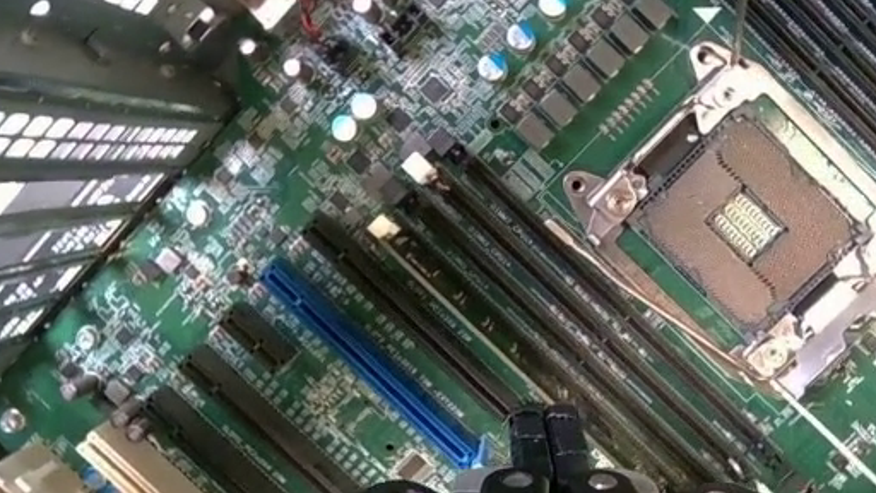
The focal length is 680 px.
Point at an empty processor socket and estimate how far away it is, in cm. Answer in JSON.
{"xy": [743, 214], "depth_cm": 21.2}
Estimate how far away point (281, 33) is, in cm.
21.0
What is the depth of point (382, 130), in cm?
21.6
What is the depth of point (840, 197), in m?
0.211
